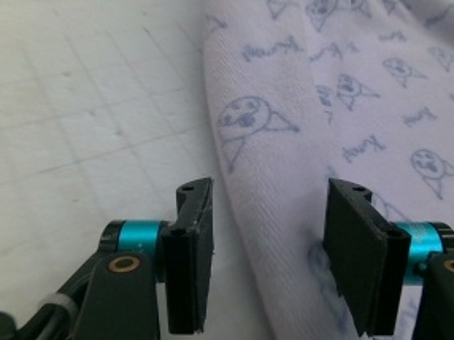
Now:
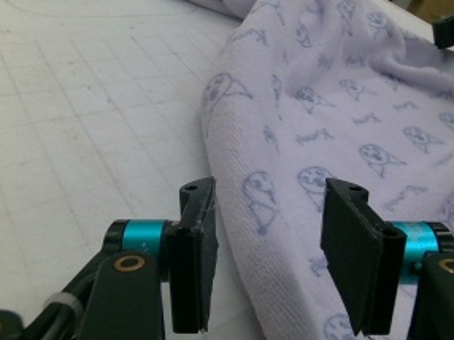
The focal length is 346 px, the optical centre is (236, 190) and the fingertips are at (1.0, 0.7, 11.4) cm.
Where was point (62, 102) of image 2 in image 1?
[57, 141]
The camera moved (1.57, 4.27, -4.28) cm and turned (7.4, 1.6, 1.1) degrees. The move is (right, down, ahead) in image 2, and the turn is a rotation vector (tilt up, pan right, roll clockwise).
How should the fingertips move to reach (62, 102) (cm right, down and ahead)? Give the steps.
In image 1: (57, 141)
Lens distortion: small
Corrected for the turn = (57, 141) rotated by (-7.4, -1.6, -1.1) degrees = (46, 189)
Shift in y = 189 - 102 = 87 px
Pixels from centre = 189 - 190 = -1 px
Depth = (focal length · move down - pixels from centre · move ahead) / shift = (346 · 4.27 - (-1) · (-4.28)) / 87 = (1477.42 - 4.28) / 87 = 1473.14 / 87 = 16.9 cm
Right of the camera = (x - centre x) · depth / focal length = (62 - 236) · 16.9 / 346 = -8.5 cm
Down from the camera = (y - centre y) · depth / focal length = (102 - 190) · 16.9 / 346 = -4.3 cm
Offset = (right, down, depth) - fingertips = (-8.5, -4.3, 16.9) - (1.0, 0.7, 11.4) = (-9.5, -5.0, 5.5) cm
If I closed now, would that point be between the fingertips? no
